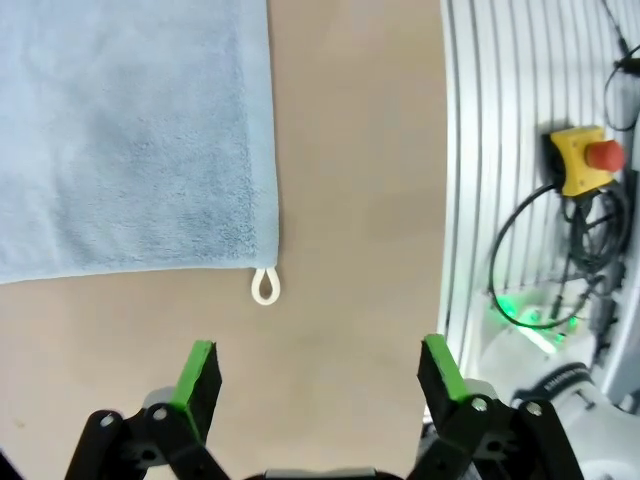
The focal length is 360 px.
<question>Along the camera's viewing axis, how much farther is the yellow stop button near (585, 161) than the towel near (131, 131), in mm? Format: JSON</question>
<answer>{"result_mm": 126}</answer>
<question>What distance is point (482, 95) from the camera at, in mm? Format: JSON</question>
<answer>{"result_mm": 371}</answer>
<question>How far away does point (409, 105) sit from the point where this was shot, in mm? Format: JSON</question>
<answer>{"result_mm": 235}</answer>
<question>distance camera point (542, 21)
In mm, please. Format: JSON</question>
<answer>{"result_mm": 341}</answer>
<question>In terms of distance from the camera, by what margin does point (237, 443) exceed point (344, 183), in mm? Format: JSON</question>
<answer>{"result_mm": 80}</answer>
<question>Would you say point (585, 230) lies more than 200 millimetres from where the camera is? Format: JSON</question>
<answer>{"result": true}</answer>
<question>How far is the towel near (131, 131) from point (344, 183), in mm? Format: JSON</question>
<answer>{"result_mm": 155}</answer>
<question>i need the depth for point (29, 68)
In mm, please. Format: JSON</question>
<answer>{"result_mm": 187}</answer>
